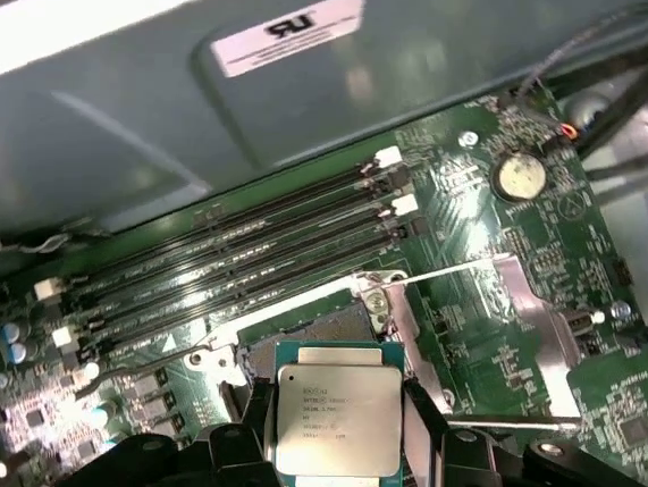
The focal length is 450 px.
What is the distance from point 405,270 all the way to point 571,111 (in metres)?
0.115

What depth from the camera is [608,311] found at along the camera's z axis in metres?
0.200

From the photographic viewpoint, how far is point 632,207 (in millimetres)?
216

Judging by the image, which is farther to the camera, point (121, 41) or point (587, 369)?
point (587, 369)

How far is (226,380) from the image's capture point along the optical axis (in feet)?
0.630

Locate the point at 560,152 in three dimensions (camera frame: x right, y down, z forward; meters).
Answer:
(0.105, -0.041, 0.201)

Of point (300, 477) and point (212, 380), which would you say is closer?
point (300, 477)

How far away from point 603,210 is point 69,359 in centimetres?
24.6

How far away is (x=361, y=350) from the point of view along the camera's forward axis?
155mm

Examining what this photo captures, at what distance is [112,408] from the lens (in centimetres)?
19.3

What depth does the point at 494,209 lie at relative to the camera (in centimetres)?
20.0

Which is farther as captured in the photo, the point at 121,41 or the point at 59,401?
the point at 59,401

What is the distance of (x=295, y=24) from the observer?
0.084 m

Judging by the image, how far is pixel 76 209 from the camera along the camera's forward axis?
0.153 metres

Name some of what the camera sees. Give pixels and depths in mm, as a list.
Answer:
- cpu [337,420]: 148 mm
- open metal-framed socket [314,330]: 193 mm
- green motherboard [471,317]: 198 mm

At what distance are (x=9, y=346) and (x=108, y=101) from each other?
155 millimetres

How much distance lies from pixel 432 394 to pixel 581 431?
2.79 inches

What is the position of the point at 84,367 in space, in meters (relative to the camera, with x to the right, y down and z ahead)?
(-0.102, 0.053, 0.188)
